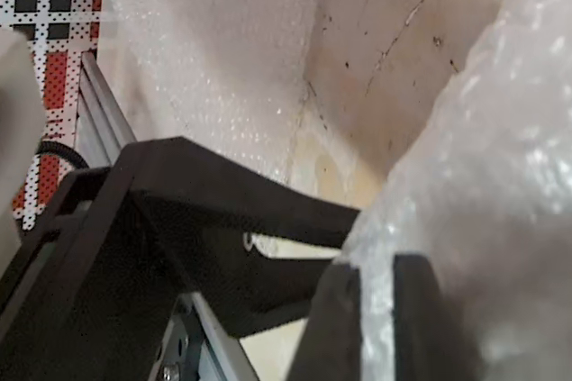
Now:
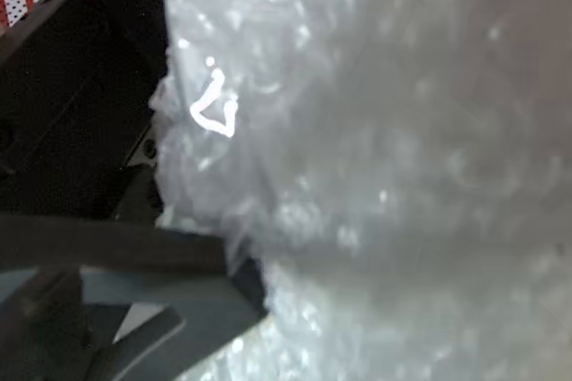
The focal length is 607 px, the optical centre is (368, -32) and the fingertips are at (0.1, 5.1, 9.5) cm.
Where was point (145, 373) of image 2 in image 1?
out of view
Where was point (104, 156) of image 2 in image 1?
[131, 380]
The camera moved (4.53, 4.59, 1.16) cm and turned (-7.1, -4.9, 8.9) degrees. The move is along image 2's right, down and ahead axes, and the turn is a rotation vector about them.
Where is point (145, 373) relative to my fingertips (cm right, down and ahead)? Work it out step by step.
Same point in image 1: out of view, so can't triangulate
Depth ~ 12.2 cm
Right of the camera ~ -4.5 cm
Down from the camera ~ 7.6 cm
From the fingertips = (right, down, depth) - fingertips = (-4.5, 7.6, 12.2) - (0.1, 5.1, 9.5) = (-4.6, 2.5, 2.7) cm
Is that point where the fingertips would close? no
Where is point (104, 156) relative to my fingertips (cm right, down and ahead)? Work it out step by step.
Same point in image 1: (131, 380)
Lens distortion: small
Corrected for the turn = (131, 380) rotated by (7.1, 4.9, -8.9) degrees = (258, 294)
Parallax in x = 258 - 104 = 154 px
Pixels from centre = 258 - 368 = -110 px
Depth = (focal length * move right - pixels from centre * move ahead) / parallax = (607 * 4.53 - (-110) * 1.16) / 154 = (2749.71 - (-127.6)) / 154 = 2877.31 / 154 = 18.7 cm
Right of the camera ~ -8.1 cm
Down from the camera ~ 5.4 cm
From the fingertips = (right, down, depth) - fingertips = (-8.1, 5.4, 18.7) - (0.1, 5.1, 9.5) = (-8.2, 0.3, 9.2) cm
Is that point where the fingertips would close? no
